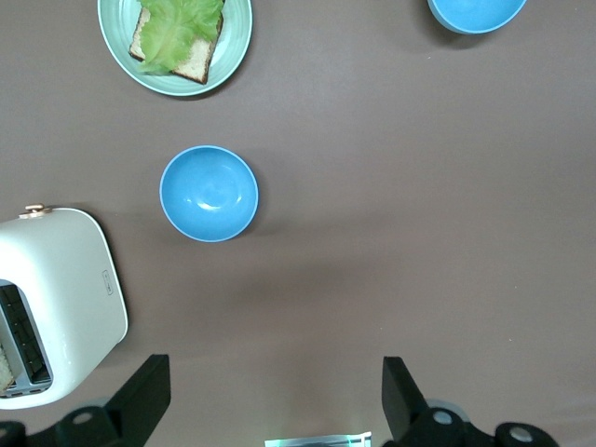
Is it false that the toaster sits right of the photo's centre?
[A] yes [B] no
Answer: [A] yes
If this photo were flipped vertically, which side would the toaster be on, left or right?
[A] right [B] left
Answer: [B] left
To put the blue bowl seen at (208, 186) dead centre, is aiming the camera a bit more to the right the correct fix?
[A] no [B] yes
Answer: [A] no
